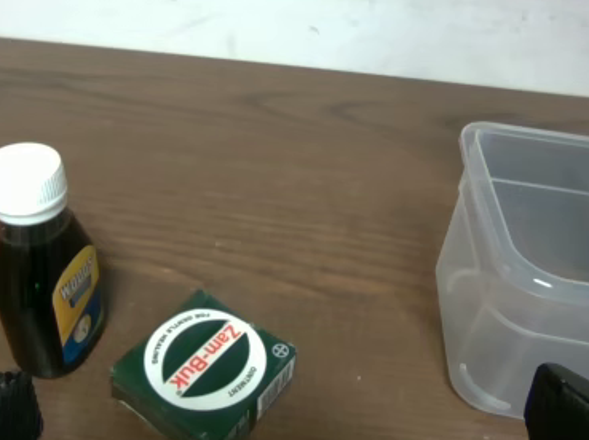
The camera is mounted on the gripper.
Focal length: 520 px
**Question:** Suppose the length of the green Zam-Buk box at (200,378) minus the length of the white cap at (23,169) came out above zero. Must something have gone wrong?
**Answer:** No

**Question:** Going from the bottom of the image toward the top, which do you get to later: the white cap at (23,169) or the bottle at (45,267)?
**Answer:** The white cap

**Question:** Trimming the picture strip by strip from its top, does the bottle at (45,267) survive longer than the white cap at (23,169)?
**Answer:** Yes

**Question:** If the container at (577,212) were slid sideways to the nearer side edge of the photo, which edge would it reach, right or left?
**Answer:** Right

